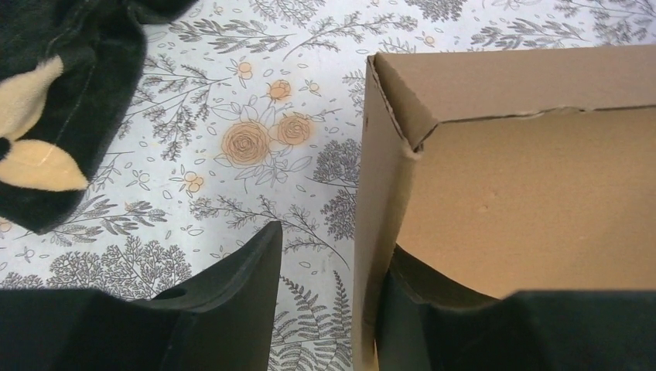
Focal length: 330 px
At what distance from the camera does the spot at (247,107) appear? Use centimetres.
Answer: 28.2 cm
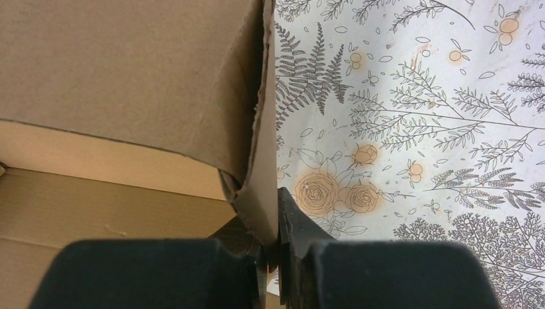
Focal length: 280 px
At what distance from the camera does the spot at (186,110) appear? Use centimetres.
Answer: 6.0 cm
